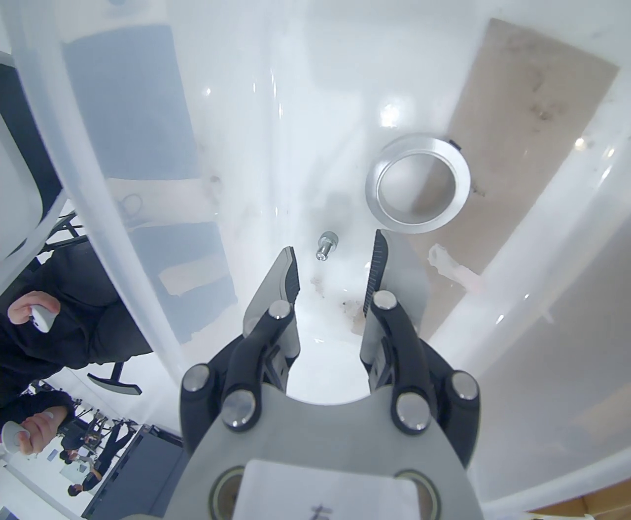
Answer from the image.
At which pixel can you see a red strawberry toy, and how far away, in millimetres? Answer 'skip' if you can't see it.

skip

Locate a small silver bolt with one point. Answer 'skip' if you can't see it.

[324, 244]

